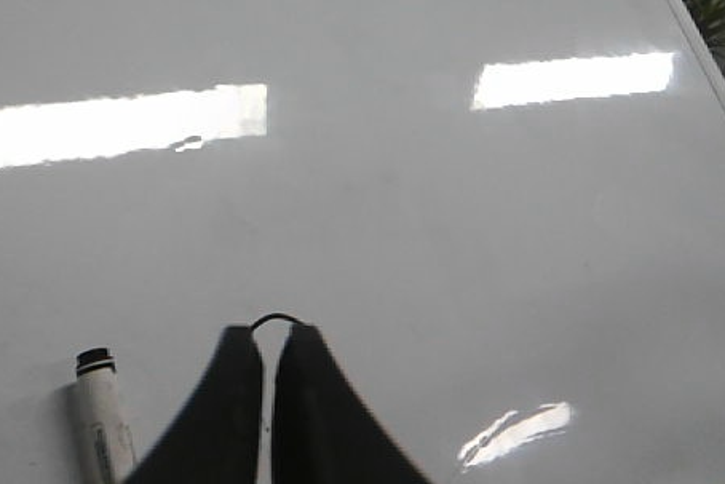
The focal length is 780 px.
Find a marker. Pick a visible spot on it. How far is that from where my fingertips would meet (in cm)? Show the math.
Where the fingertips would meet: pixel (269, 382), depth ~ 11.6 cm
Marker: pixel (109, 460), depth ~ 32.7 cm
Forward = object depth - fingertip depth = 32.7 - 11.6 = 21.1 cm
Right of the fingertips ~ -6.7 cm
Down from the fingertips ~ 9.2 cm
Total distance = sqrt(forward**2 + right**2 + down**2) = sqrt(21.1**2 + (-6.7)**2 + 9.2**2) = 24.0 cm
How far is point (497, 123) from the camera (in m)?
0.52
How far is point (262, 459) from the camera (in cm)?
9.3
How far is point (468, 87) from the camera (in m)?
0.53
